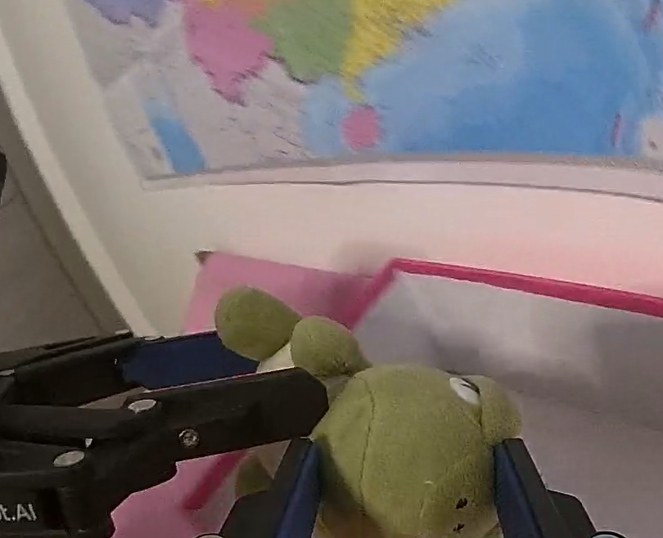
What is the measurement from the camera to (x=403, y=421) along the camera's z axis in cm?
10.8

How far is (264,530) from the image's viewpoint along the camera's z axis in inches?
3.09

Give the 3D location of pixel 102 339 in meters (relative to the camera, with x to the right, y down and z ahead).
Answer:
(-0.093, 0.026, 0.186)

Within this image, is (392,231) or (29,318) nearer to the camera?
(392,231)

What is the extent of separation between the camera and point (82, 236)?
130.1cm

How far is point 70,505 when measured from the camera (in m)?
0.08

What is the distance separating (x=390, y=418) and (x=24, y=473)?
0.08m

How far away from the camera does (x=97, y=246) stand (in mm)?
1329

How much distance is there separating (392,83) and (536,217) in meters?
0.11

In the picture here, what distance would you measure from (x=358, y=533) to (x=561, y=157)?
7.33 inches

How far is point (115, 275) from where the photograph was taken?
1.38 meters

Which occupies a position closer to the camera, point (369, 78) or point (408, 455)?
point (408, 455)

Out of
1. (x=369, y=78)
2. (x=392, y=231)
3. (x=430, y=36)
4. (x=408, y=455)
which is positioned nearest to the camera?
(x=408, y=455)

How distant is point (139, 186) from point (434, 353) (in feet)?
1.94

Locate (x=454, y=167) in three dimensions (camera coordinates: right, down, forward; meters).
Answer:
(0.066, -0.057, 0.266)

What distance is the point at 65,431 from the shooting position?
92 millimetres

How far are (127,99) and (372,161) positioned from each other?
1.353ft

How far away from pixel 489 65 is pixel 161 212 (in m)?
0.60

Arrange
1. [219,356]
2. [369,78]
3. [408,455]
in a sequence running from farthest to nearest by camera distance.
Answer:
[369,78], [219,356], [408,455]

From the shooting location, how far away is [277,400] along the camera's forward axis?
12.6 centimetres

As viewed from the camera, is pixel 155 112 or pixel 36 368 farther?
pixel 155 112

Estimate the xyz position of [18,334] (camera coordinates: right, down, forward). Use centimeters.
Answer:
(-87.4, 15.2, 119.3)

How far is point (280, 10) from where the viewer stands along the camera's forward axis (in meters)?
0.29
